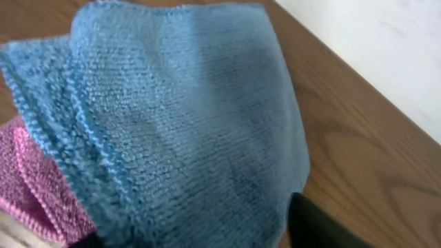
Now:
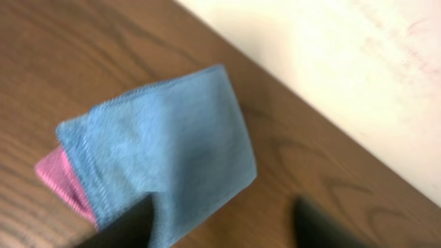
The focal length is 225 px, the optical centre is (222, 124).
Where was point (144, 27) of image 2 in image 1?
out of view
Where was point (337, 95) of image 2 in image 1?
[408, 65]
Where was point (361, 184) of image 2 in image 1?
[425, 183]
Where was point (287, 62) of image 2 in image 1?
[343, 17]
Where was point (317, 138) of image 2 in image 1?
[373, 123]
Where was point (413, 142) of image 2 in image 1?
out of view
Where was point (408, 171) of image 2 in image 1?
out of view
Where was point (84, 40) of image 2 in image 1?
out of view
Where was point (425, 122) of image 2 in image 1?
out of view
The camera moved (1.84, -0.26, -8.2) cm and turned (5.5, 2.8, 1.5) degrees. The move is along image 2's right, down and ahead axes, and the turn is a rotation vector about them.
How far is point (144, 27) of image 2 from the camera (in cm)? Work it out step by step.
Same point in image 1: out of view, so can't triangulate
Estimated depth: about 30.5 cm
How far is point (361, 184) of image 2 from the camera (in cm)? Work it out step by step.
Same point in image 1: (425, 183)
Lens distortion: small
With the camera's turn undone = (425, 183) rotated by (-5.5, -2.8, -1.5) degrees = (413, 199)
Shift in x = 413 - 361 = 52 px
Pixels from centre = 413 - 222 = 191 px
Depth = (focal length * move right - pixels from centre * move ahead) / shift = (225 * 1.84 - 191 * (-8.2)) / 52 = (414 - (-1566.2)) / 52 = 1980.2 / 52 = 38.1 cm
